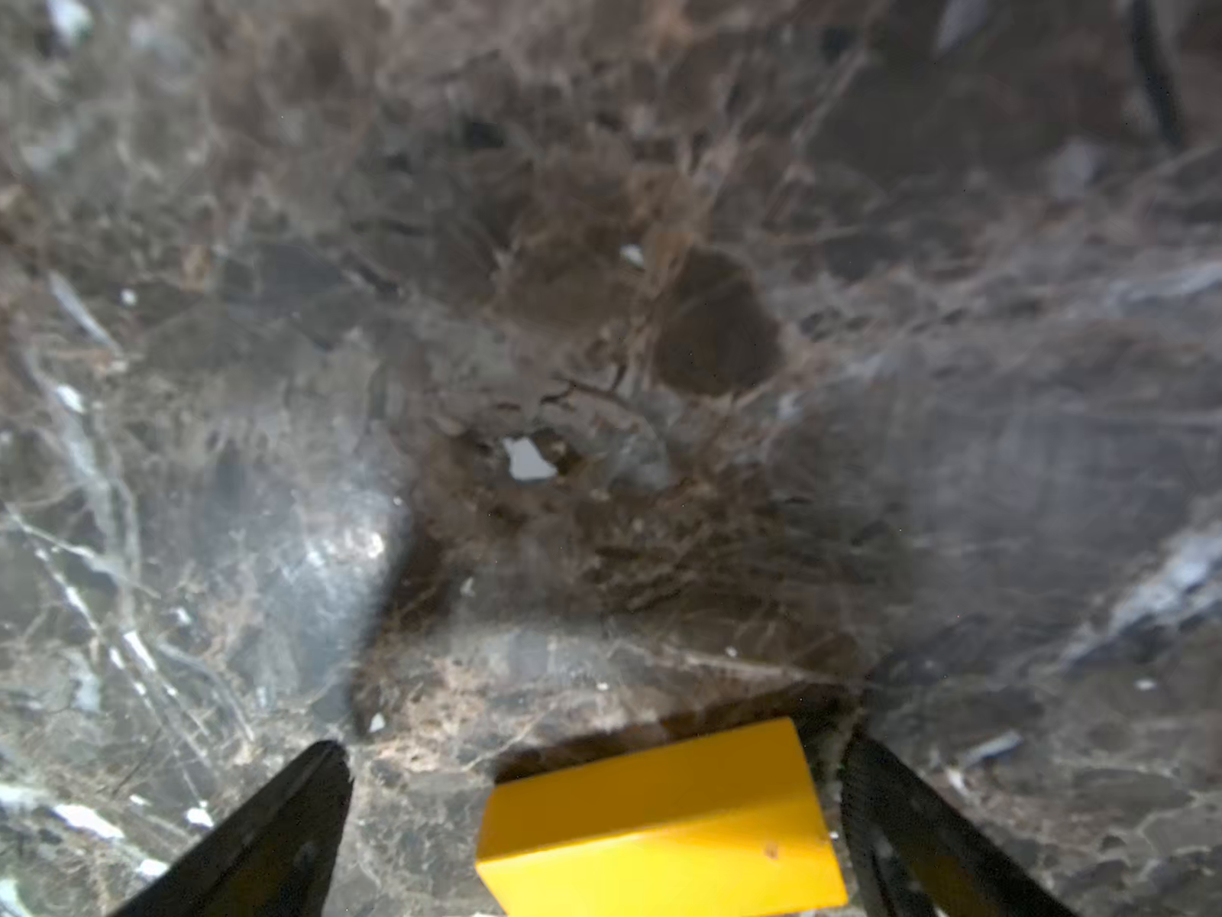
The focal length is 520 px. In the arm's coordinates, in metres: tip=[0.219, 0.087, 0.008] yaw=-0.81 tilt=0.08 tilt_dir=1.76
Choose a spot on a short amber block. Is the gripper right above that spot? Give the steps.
Short amber block: at (663, 827)
Going straight down, the gripper lands at: (591, 761)
Offset right in the picture: about 0.013 m
Offset up in the picture: about 0.000 m
Picture right, in the arm's axes = (cos(yaw), sin(yaw)) = (cos(-0.81), sin(-0.81)) = (0.689, -0.724)
Picture up, in the arm's axes = (-sin(yaw), cos(yaw)) = (0.724, 0.689)
Move = offset right * picture right + offset up * picture up = 0.013 * (0.689, -0.724) + 0.000 * (0.724, 0.689) = (0.009, -0.009) m
Target = tip + move = (0.219, 0.087) + (0.009, -0.009) = (0.228, 0.078) m
Distance to move = sqrt(0.009^2 + (-0.009)^2) = 0.013 m
Lined up (within 0.02 m)? 0.013 < 0.02, so yes
